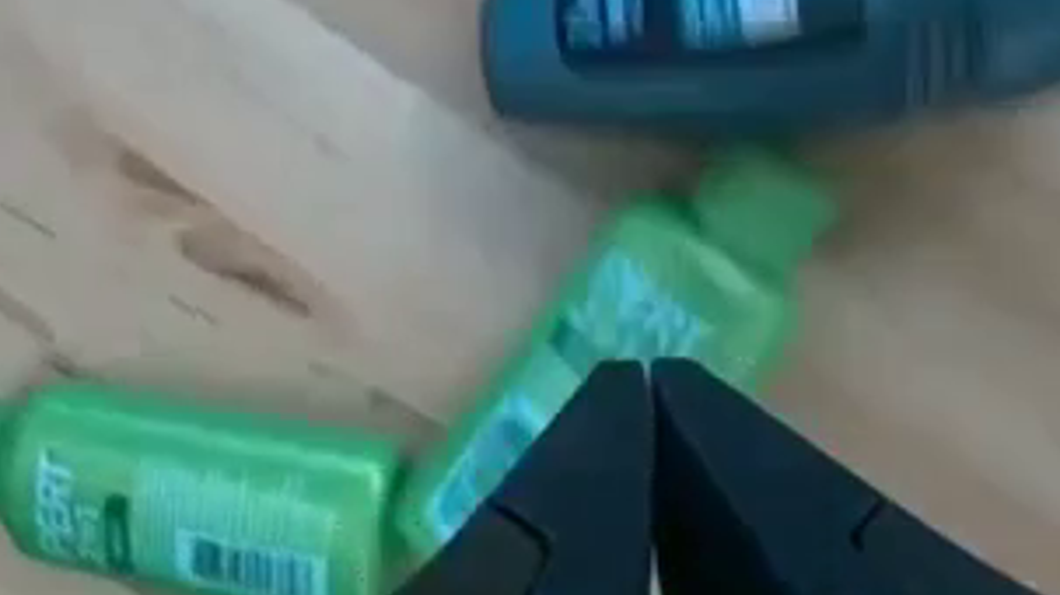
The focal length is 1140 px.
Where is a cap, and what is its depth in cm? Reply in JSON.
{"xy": [760, 204], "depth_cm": 18.3}
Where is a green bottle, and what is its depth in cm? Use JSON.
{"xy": [169, 495], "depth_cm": 21.4}
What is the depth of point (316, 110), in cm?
22.1
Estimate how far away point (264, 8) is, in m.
0.220
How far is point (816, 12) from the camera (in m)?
0.160
